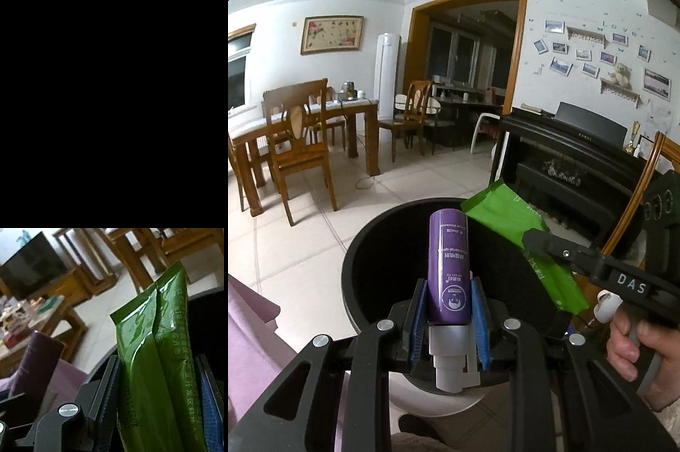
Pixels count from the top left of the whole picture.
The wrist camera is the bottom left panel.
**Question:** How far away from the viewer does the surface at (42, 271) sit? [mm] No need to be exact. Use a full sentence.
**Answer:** The camera is separated from the surface at (42, 271) by 3721 millimeters.

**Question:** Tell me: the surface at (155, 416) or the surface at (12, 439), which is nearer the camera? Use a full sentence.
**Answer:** Comparing the surface at (155, 416) with the surface at (12, 439), the nearer to the camera is the surface at (12, 439).

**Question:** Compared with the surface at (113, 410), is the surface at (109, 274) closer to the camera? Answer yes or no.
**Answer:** no

